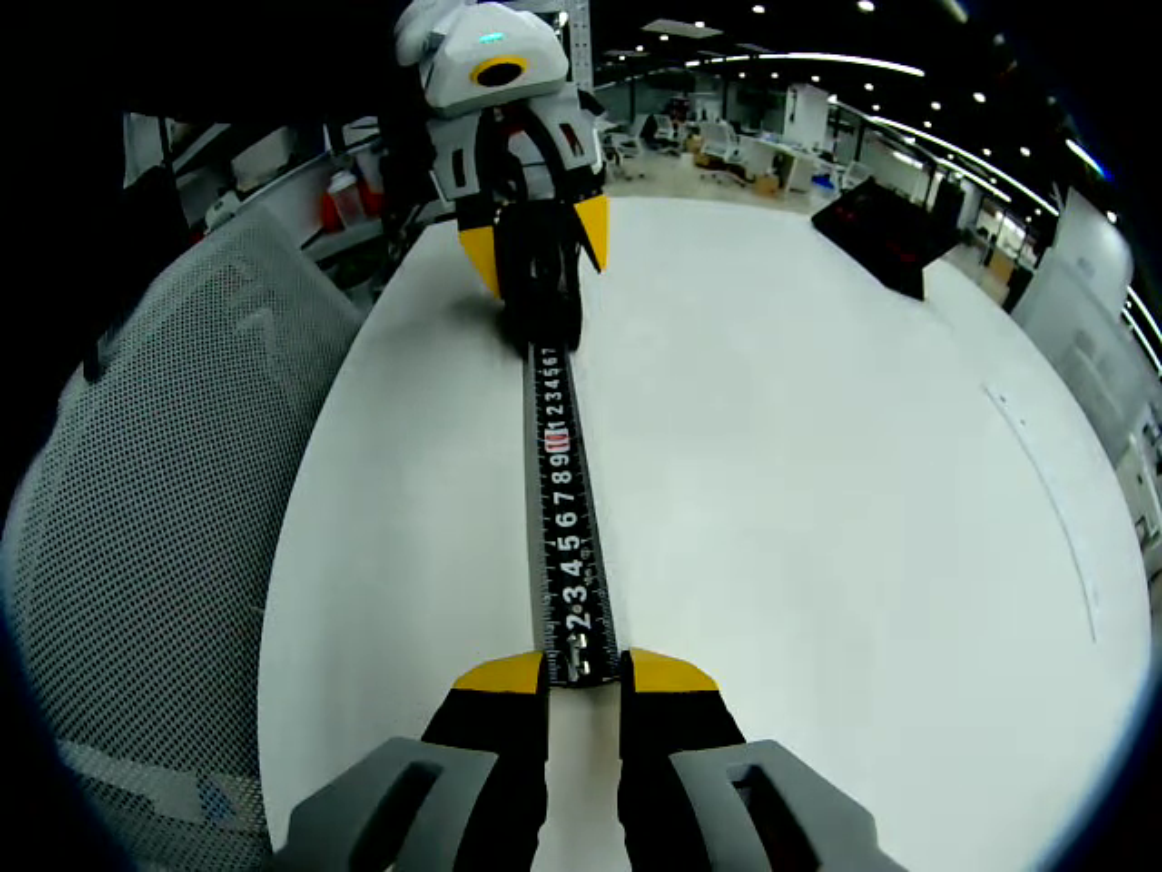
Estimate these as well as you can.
the black tape measure near <578, 640> aperture needed: 25 millimetres
